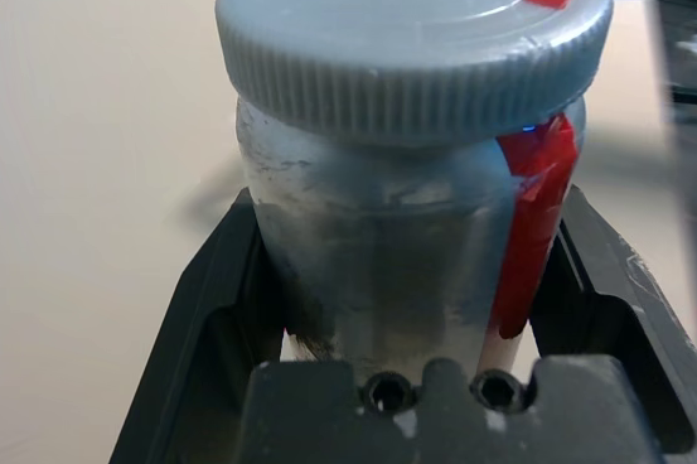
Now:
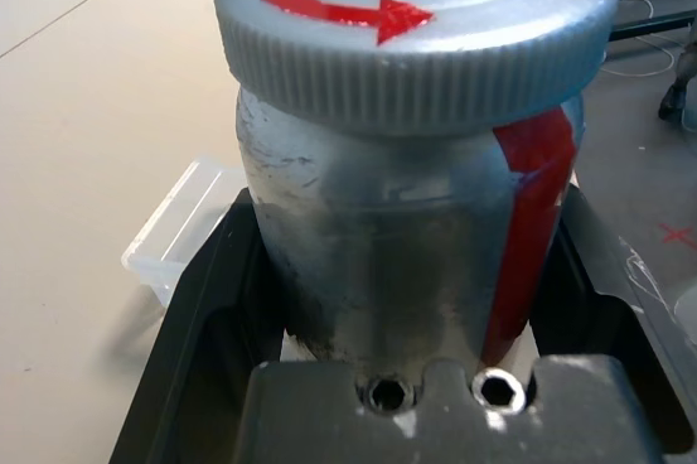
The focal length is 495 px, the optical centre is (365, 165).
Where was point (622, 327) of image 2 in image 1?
on the gripper
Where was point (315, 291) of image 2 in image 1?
on the gripper
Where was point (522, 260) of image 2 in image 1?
on the gripper
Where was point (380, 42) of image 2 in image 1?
moved
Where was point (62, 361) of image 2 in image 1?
[129, 216]
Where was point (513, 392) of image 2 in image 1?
on the gripper
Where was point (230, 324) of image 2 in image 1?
on the gripper
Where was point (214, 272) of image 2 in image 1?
on the gripper
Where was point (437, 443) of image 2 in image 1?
on the gripper
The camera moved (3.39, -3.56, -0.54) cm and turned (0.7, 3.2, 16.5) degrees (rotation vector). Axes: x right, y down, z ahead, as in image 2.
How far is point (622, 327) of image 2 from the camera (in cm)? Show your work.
Same point in image 1: it moves with the camera, so can't triangulate
Depth by eye: about 8.4 cm
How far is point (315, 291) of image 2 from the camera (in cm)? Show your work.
Same point in image 1: it moves with the camera, so can't triangulate
Depth by eye: about 9.3 cm
